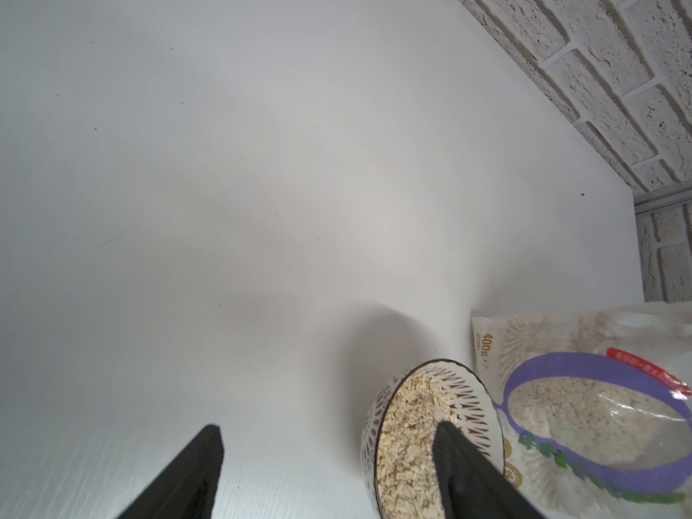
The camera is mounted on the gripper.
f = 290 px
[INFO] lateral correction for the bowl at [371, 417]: right
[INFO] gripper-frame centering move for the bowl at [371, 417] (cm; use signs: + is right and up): [2.4, -7.3]
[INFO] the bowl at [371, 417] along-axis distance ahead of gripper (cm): 5.9
